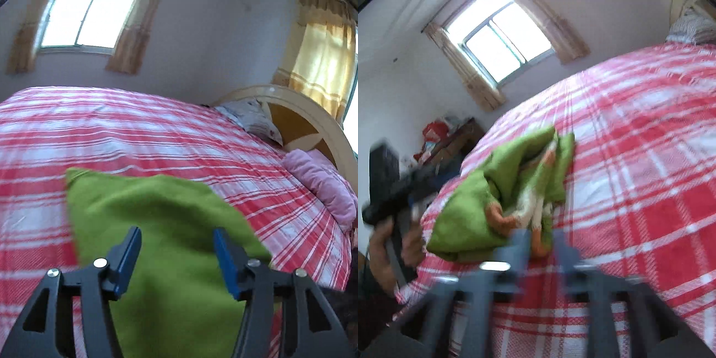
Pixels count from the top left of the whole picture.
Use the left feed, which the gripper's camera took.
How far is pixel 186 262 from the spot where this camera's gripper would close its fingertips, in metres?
0.04

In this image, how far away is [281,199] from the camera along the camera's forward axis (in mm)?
448

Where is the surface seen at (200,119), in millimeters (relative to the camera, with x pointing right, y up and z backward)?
(121, 331, -899)

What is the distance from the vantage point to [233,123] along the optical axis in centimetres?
117.7

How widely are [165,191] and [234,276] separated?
14.4cm

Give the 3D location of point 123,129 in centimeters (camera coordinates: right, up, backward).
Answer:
(-16.0, 14.4, -45.5)

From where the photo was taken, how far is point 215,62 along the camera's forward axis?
1.81 m

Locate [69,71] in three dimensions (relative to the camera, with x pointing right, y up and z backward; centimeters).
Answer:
(-116.9, 119.3, -125.5)

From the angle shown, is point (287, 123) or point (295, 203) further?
point (287, 123)

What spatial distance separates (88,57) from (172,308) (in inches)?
82.10

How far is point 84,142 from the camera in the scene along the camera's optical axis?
0.34m

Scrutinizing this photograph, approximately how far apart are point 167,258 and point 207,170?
30.2cm

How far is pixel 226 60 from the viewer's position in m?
1.65

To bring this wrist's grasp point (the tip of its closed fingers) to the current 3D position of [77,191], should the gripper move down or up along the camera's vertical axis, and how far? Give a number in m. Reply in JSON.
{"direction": "up", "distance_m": 0.027}

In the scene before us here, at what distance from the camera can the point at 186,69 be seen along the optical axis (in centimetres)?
182.6

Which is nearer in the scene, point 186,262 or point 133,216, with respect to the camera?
point 186,262

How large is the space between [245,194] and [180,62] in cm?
201.4

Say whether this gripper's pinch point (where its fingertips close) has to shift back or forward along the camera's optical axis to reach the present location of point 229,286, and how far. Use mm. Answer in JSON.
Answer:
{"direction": "back", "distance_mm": 56}

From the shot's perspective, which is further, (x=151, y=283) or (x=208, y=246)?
(x=208, y=246)

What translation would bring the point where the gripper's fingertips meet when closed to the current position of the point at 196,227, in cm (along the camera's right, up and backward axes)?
(2.2, -0.9, -4.3)

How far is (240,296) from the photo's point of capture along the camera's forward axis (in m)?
0.06

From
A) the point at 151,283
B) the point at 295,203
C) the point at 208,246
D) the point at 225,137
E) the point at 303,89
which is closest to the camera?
the point at 151,283

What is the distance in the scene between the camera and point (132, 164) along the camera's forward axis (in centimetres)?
32.7

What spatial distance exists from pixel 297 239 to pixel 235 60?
6.583 ft

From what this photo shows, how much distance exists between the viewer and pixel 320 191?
1.933 feet

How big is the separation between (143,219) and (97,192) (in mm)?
74

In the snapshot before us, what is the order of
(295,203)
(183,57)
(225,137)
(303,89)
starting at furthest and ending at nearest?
1. (183,57)
2. (303,89)
3. (225,137)
4. (295,203)
